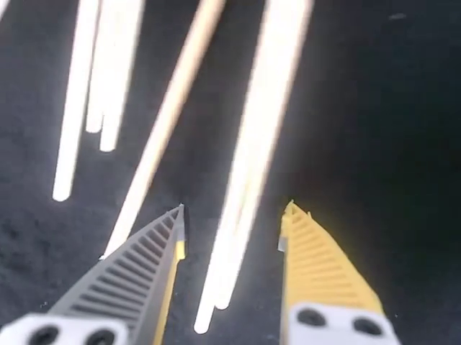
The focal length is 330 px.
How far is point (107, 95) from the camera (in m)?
0.131
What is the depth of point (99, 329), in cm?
6.9
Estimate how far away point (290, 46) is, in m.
0.120
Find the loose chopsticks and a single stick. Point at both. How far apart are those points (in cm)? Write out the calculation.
Loose chopsticks: pixel (252, 180), depth ≈ 13.3 cm
Single stick: pixel (166, 136), depth ≈ 13.3 cm
Offset in the image plane ≈ 3.9 cm
Depth offset = 13.3 − 13.3 = 0.0 cm
Total distance = √(offset in the image plane² + depth offset²) = √(3.9² + 0.0²) = 3.9 cm
